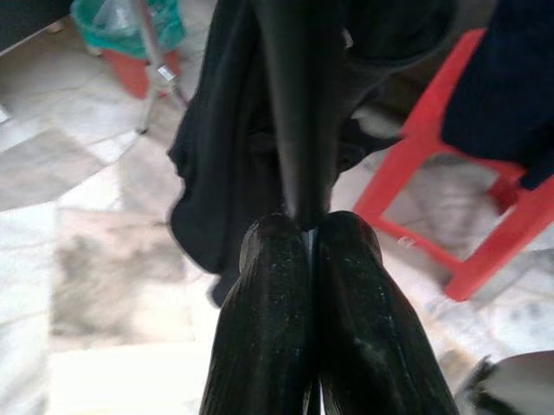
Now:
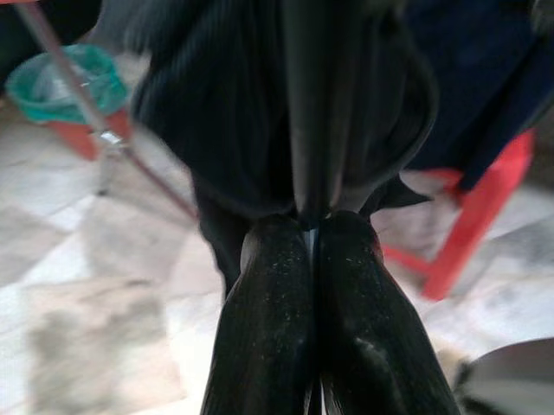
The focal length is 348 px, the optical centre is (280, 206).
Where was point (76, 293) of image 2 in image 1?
[105, 222]
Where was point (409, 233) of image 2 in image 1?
[443, 229]
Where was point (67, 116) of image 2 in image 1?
[124, 47]
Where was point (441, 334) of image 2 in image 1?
[456, 334]
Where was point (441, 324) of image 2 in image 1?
[458, 324]
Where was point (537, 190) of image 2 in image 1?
out of view
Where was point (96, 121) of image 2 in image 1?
[155, 55]
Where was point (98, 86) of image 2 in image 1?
[158, 23]
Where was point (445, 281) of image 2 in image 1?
[473, 282]
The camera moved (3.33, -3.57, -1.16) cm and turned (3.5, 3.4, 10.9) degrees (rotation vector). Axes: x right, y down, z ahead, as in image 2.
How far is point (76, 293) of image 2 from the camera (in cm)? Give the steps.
Match in image 1: (105, 222)
Lens distortion: small
Without the rotation = (105, 222) rotated by (-3.5, -3.4, -10.9) degrees = (86, 280)
Disparity in y = 280 - 293 = -13 px
Pixels from centre = 280 - 206 = 74 px
Depth = (focal length × move down - pixels from centre × move ahead) / disparity = (348 × (-3.57) - 74 × (-1.16)) / (-13) = (-1242.36 - (-85.84)) / (-13) = -1156.52 / (-13) = 89.0 cm
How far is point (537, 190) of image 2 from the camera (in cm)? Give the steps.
Match in image 1: out of view, so can't triangulate
Depth by eye ≈ 99.7 cm
